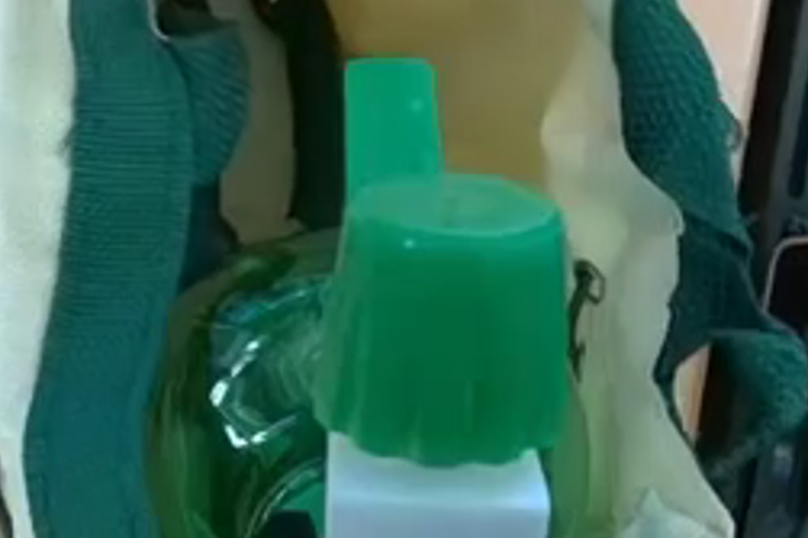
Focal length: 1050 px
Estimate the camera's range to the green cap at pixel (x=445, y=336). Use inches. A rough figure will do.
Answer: Around 3 inches
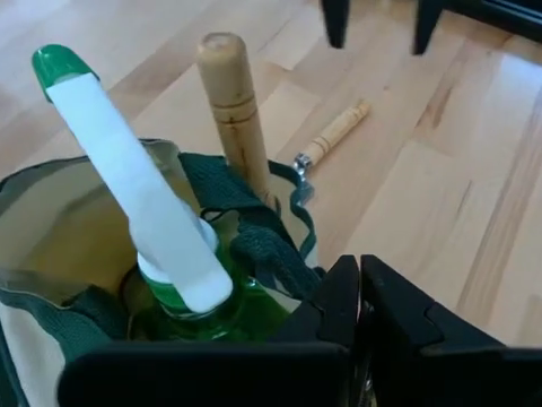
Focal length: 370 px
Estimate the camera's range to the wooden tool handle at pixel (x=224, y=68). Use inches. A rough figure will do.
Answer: Around 5 inches
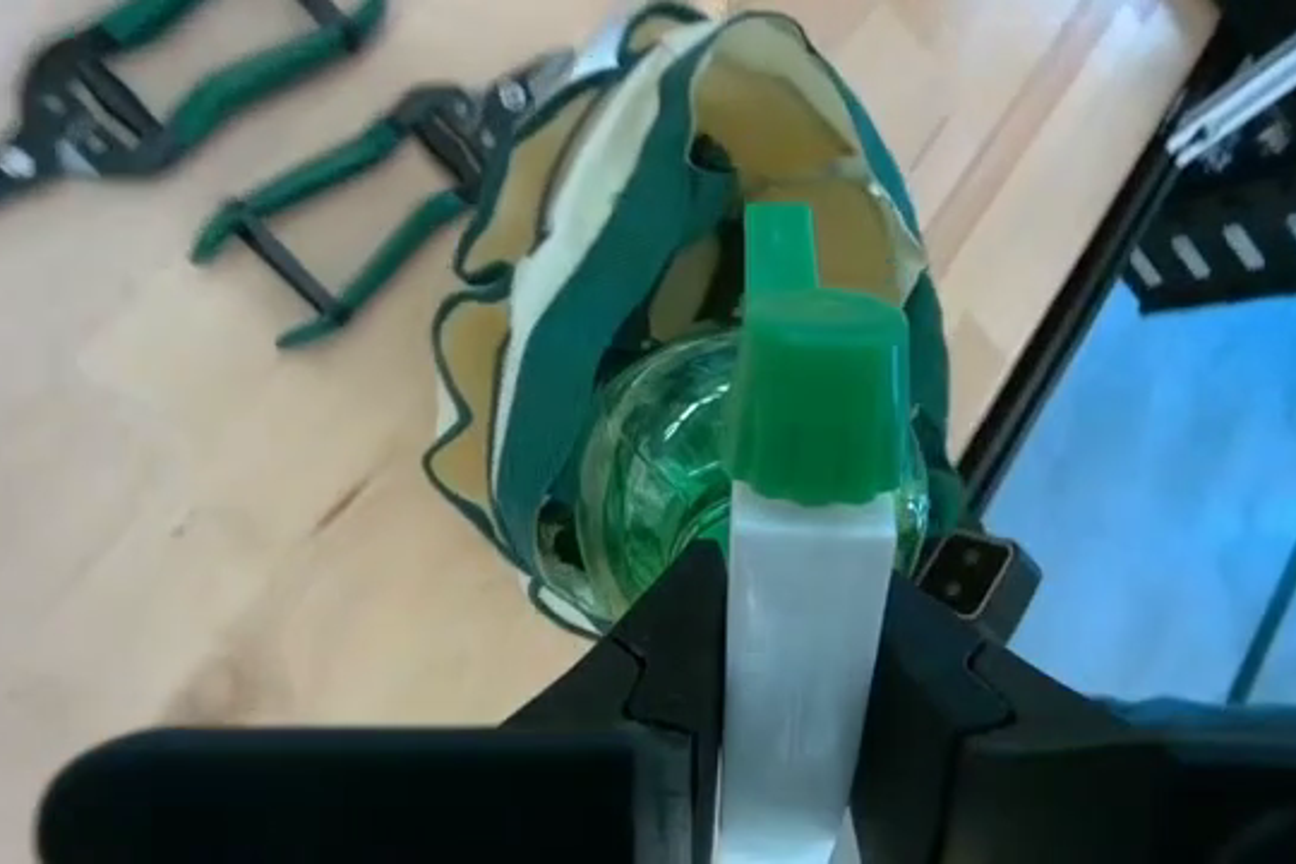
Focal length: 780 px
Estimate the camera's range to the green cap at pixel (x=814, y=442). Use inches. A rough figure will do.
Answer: Around 3 inches
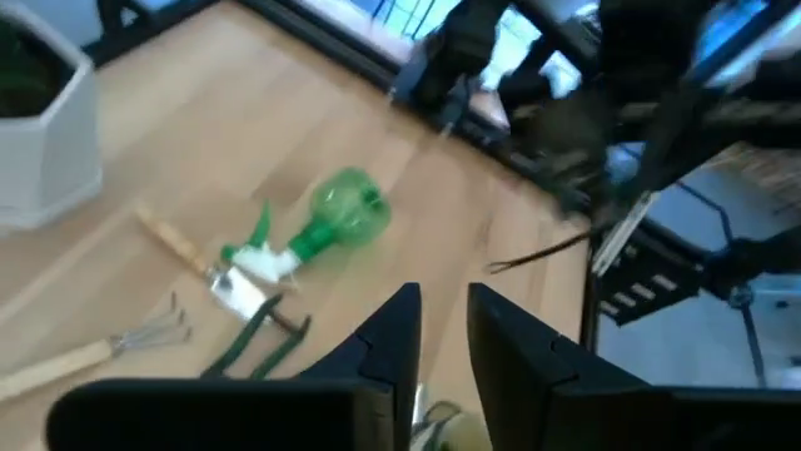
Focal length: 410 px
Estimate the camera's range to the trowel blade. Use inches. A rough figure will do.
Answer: Around 16 inches
